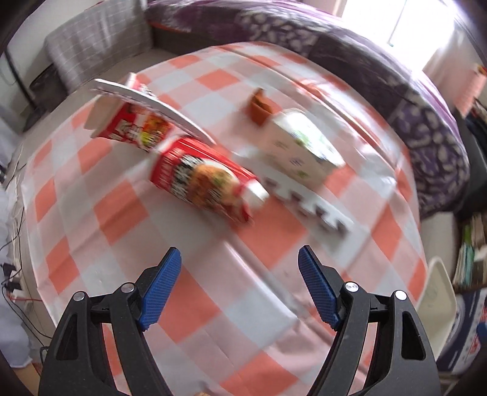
Q: To stack the white toothed plastic strip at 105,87 on top of the red snack packet at 188,169, which way across the picture must the white toothed plastic strip be moved, left or right?
a) right
b) left
A: a) right
Q: In this photo, which edge of the red snack packet at 188,169 faces toward the white toothed plastic strip: left or right?
a) right
b) left
A: b) left
Q: If the image were displayed upside down on a monitor, which of the white toothed plastic strip or the red snack packet at 188,169 would a viewer see further up the screen?
a) the white toothed plastic strip
b) the red snack packet
A: b) the red snack packet
Q: If the photo were rotated 90 degrees clockwise, which would be further right: the white toothed plastic strip or the red snack packet at 188,169?
a) the red snack packet
b) the white toothed plastic strip
A: b) the white toothed plastic strip
